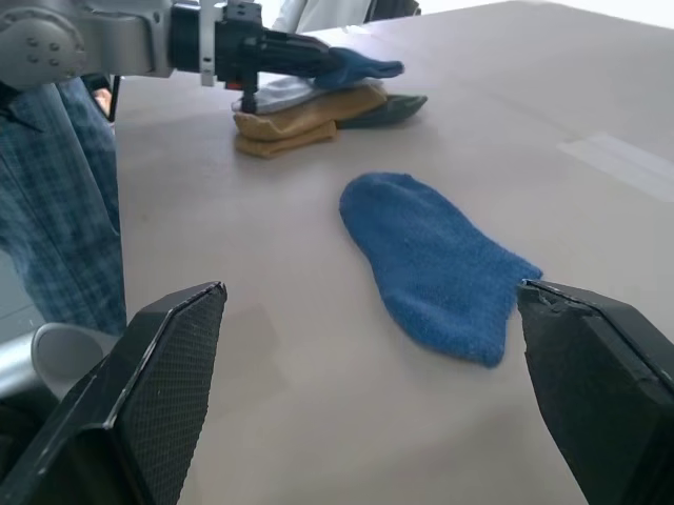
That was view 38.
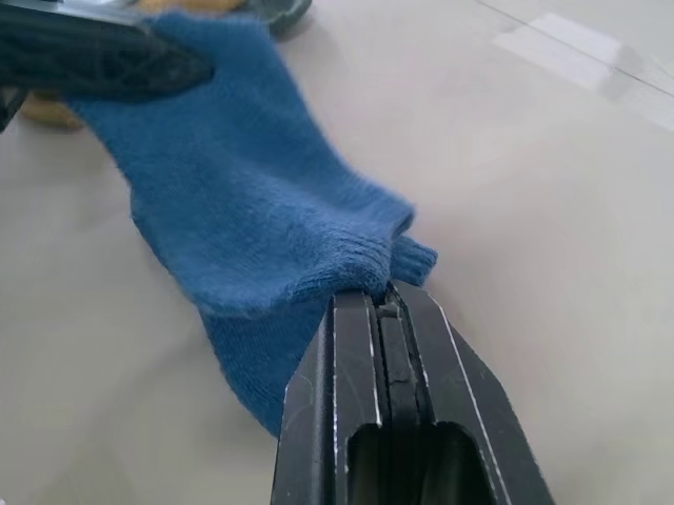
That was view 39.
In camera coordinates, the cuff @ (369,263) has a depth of 9.3 cm.
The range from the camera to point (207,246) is 13.3 cm.
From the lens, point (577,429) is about 13.3 cm away.
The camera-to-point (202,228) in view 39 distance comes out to 13.7 cm.
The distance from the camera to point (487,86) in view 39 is 23.4 cm.
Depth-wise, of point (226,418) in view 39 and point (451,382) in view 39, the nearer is point (451,382) in view 39.
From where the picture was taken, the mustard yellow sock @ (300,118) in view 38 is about 37.3 cm away.
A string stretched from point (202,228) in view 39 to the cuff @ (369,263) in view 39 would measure 6.8 cm.
